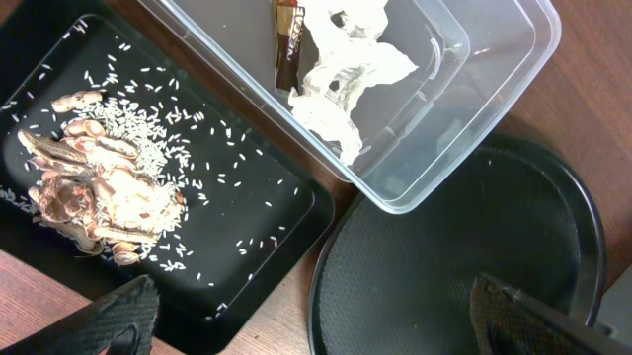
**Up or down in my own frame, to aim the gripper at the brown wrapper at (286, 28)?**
Up.

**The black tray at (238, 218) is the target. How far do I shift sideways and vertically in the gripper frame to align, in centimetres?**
7.5 cm left; 9.5 cm down.

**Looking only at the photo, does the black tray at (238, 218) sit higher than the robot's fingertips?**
Yes.

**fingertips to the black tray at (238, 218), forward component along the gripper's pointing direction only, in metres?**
0.185 m.

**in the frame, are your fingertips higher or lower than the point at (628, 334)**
Higher.

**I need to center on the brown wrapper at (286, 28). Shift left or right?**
Left.

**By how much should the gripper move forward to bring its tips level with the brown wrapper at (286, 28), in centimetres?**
20.7 cm.

